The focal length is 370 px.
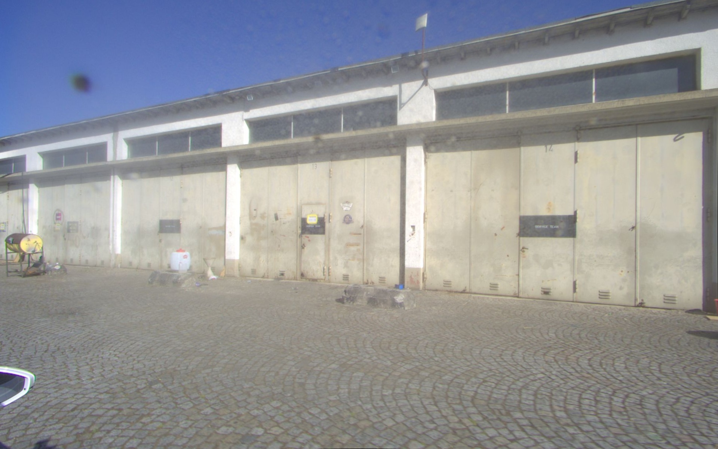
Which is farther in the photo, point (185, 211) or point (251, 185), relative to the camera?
point (185, 211)

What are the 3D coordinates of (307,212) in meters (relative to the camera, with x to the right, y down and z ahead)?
(-1.51, -0.52, 10.64)

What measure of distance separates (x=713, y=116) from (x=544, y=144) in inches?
111

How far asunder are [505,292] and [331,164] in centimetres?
553

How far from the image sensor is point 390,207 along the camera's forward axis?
9583 millimetres

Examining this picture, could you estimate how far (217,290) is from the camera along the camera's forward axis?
9297 millimetres

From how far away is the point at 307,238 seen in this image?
10633 millimetres

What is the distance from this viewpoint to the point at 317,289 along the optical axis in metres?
9.60

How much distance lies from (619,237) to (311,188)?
7491 mm

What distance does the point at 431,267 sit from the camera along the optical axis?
9056 millimetres

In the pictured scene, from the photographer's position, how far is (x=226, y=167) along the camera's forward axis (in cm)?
1204

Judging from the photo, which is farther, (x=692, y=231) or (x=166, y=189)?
(x=166, y=189)

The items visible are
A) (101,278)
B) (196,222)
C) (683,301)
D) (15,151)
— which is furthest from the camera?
(15,151)

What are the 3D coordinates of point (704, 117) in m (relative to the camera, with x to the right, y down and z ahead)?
(6.46, -2.05, 6.88)

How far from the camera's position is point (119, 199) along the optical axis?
14.2 meters

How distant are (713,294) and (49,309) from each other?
12.3m

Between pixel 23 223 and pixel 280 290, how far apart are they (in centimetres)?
1629

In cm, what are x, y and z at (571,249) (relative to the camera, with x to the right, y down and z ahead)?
(451, 36, 783)

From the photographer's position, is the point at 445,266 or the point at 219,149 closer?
the point at 445,266

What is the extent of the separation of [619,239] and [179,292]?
9.76m

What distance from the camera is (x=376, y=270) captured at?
9.69 metres

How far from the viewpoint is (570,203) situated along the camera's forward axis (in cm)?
784

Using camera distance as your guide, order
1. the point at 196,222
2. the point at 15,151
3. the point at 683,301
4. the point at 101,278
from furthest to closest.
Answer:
the point at 15,151 > the point at 196,222 > the point at 101,278 > the point at 683,301
